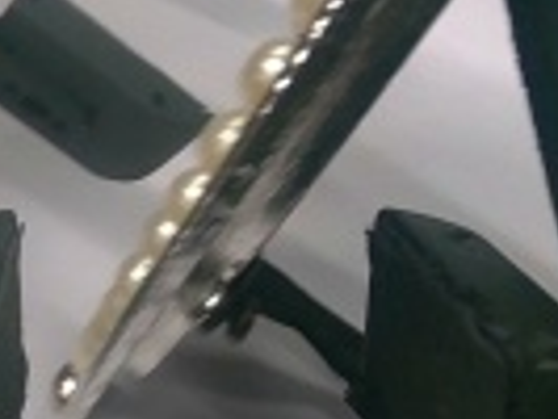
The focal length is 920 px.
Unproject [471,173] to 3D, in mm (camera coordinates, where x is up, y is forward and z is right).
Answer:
(9, 237, 46)

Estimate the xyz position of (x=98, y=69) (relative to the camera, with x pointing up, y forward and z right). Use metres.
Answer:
(0.027, 0.171, -0.034)

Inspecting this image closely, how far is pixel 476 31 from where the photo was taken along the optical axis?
27.3cm

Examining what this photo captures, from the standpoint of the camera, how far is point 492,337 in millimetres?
79

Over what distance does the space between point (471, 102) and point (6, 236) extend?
0.600 ft

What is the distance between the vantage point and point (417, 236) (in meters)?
0.096

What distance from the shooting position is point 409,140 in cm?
24.1

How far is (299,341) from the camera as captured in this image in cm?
19.7

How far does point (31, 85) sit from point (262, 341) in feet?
0.237

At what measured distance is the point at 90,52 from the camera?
0.171m

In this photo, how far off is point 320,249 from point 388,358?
11.8 centimetres

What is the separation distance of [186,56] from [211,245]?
18.1 cm

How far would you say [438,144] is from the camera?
0.242m

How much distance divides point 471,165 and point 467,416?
0.162 meters

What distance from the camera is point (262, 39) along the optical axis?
262mm

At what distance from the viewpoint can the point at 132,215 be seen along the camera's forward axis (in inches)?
8.42

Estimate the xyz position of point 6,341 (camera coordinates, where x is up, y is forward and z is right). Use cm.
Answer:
(-1.2, 8.0, -2.5)
